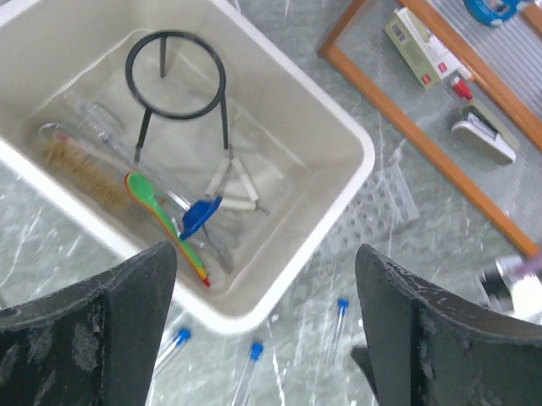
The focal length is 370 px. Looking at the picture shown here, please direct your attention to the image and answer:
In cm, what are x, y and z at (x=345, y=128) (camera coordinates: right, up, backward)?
(6.7, 6.7, -33.0)

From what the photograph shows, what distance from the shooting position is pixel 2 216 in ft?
1.197

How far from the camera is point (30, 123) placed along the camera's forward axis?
13.77 inches

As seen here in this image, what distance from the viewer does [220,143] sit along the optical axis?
0.439 metres

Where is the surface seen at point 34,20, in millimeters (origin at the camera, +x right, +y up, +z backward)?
(-179, 138, -280)

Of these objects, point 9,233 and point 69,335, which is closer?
point 69,335

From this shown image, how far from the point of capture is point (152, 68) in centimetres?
43.1

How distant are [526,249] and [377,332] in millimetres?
530

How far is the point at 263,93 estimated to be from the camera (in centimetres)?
36.5

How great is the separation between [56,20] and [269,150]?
0.780 ft

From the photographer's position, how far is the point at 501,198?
54.9 centimetres

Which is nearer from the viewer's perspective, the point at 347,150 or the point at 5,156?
the point at 5,156

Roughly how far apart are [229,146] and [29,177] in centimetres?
22.9

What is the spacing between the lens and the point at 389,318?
0.332 ft

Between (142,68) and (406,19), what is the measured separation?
1.164ft

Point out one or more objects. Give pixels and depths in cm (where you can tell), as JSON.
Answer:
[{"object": "beige bin", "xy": [320, 114], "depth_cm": 33.6}, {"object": "green dropper", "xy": [155, 207], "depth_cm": 37.2}, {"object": "clear tube rack", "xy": [379, 207]}, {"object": "black wire ring stand", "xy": [176, 76]}, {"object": "brush", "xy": [87, 169], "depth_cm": 35.2}]

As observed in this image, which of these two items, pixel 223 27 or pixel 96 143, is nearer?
pixel 223 27

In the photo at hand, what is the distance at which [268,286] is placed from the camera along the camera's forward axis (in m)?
0.288
